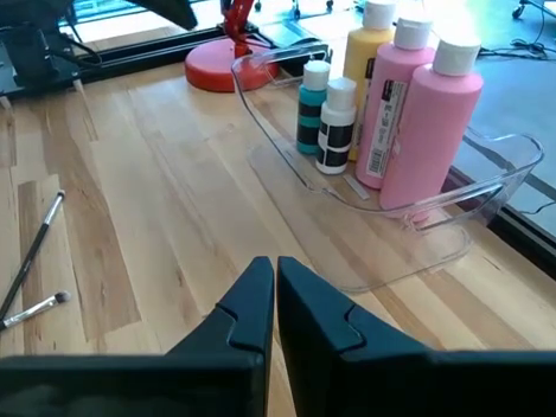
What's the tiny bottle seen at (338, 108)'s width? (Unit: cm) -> 3.2 cm.
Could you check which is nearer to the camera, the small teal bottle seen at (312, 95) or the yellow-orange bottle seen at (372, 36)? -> The yellow-orange bottle.
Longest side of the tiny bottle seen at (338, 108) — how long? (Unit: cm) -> 10.2 cm.
